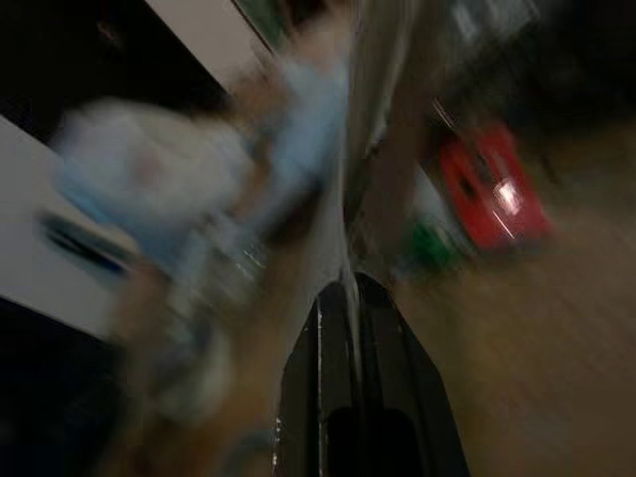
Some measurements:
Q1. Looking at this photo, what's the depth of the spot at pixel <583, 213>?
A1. 18.9 cm

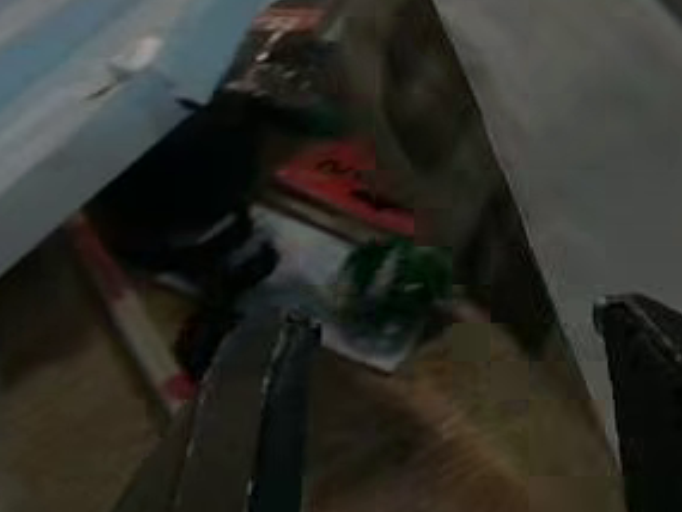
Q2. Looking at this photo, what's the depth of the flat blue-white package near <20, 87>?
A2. 29.8 cm

